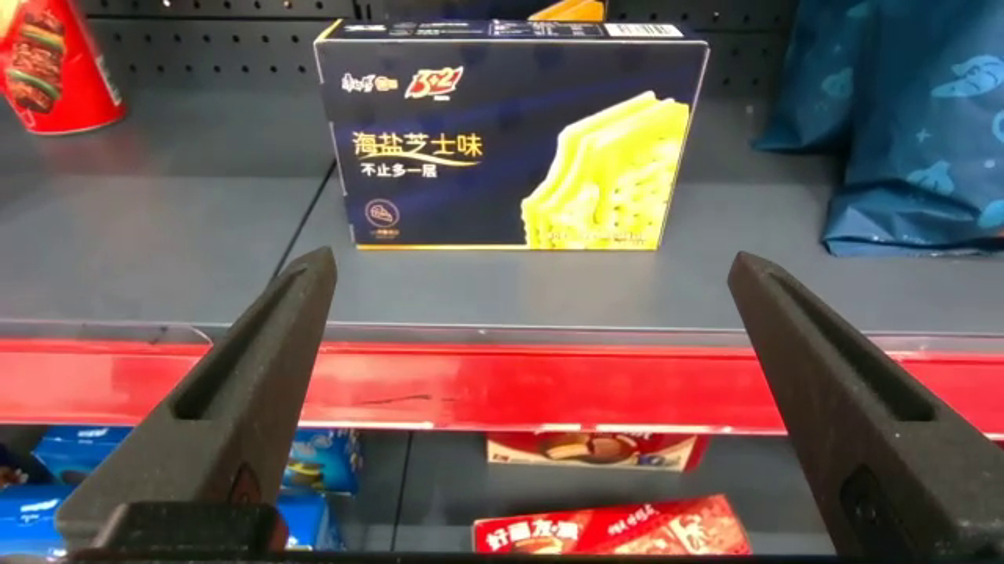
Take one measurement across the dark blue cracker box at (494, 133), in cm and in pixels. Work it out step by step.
True size ~ 16.6 cm
Opposite edges: (331, 133), (687, 133)
Size in pixels = 687 - 331 = 356 px
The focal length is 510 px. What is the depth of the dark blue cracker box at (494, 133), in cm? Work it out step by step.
Depth = focal length * true size / size in pixels = 510 * 16.6 / 356 = 23.8 cm
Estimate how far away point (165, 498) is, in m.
0.06
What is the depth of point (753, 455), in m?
0.65
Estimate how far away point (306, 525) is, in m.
0.46
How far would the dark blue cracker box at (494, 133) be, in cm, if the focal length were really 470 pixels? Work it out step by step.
Depth = focal length * true size / size in pixels = 470 * 16.6 / 356 = 21.9 cm
